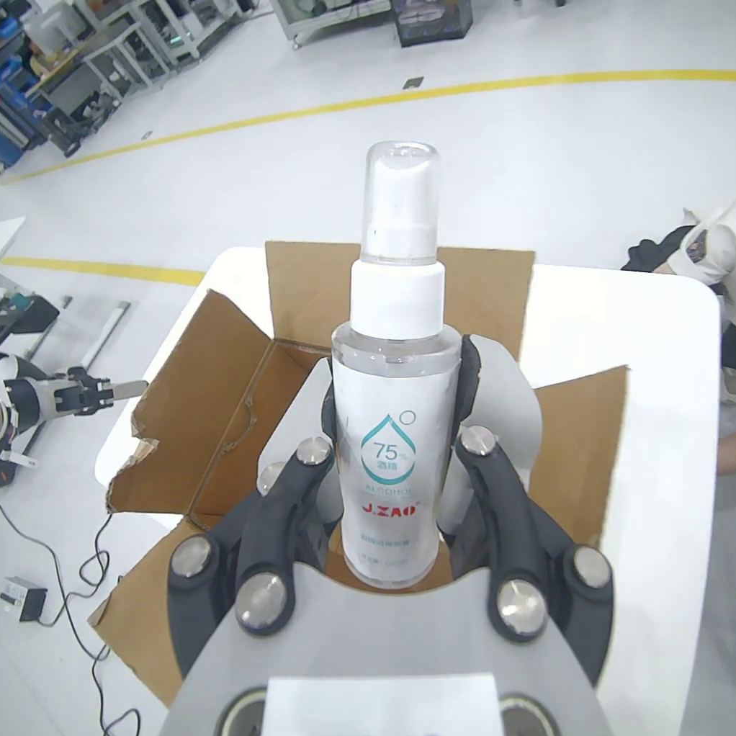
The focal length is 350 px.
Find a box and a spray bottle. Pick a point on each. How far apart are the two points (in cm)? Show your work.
Box: at (205, 418), depth ≈ 34.5 cm
Spray bottle: at (397, 355), depth ≈ 9.4 cm
Difference in the image plane ≈ 20.8 cm
Depth difference = 34.5 - 9.4 = 25.1 cm
Straight-line distance = √(difference in the image plane² + depth difference²) = √(20.8² + 25.1²) = 32.6 cm
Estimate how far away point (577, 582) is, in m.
0.064
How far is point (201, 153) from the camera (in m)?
2.575
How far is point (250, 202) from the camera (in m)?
2.092
